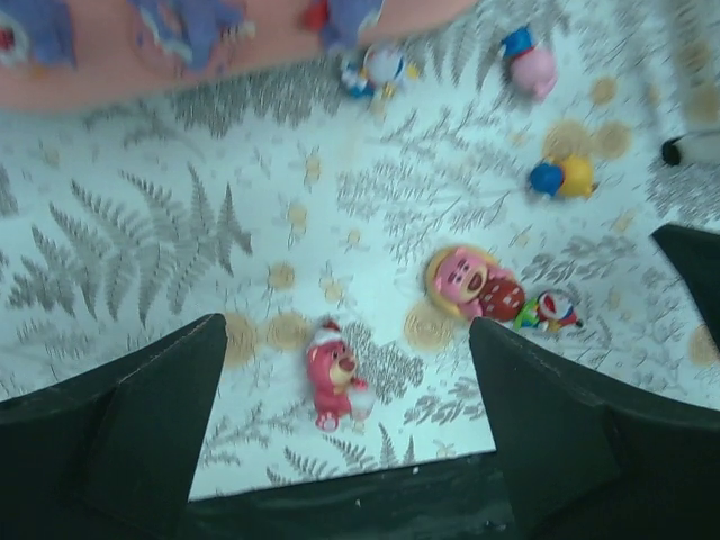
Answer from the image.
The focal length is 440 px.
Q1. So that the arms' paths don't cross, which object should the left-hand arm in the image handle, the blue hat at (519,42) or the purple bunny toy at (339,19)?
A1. The purple bunny toy

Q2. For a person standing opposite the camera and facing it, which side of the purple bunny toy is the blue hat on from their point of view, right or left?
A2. Left

